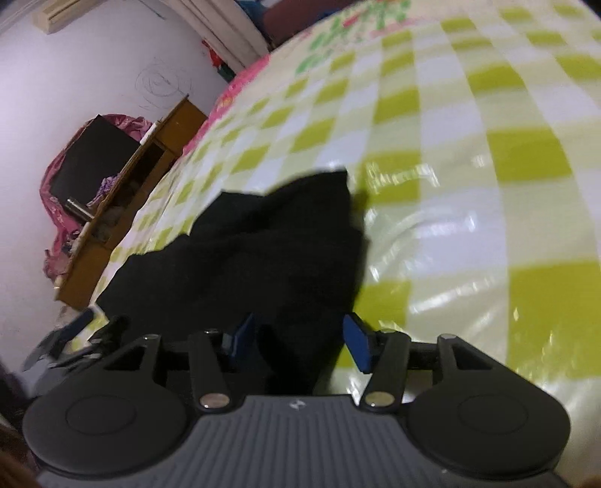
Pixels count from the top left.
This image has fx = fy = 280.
The depth gap between the checked sheet at (x=469, y=187) and the farther desk at (x=150, y=157) is 47 inches.
The distance between the lens and the pants at (x=271, y=240) is 7 inches.
From the viewpoint of this photo, pixel (x=464, y=314) is 5 inches away.
The distance from the camera to pixel (x=369, y=107) is 11 inches.
Straight-line distance, pixel (x=464, y=314) to the pants at (x=271, y=240): 5 inches.
The segment joining the desk at (x=150, y=157) and the checked sheet at (x=469, y=187) has a length of 62 inches.
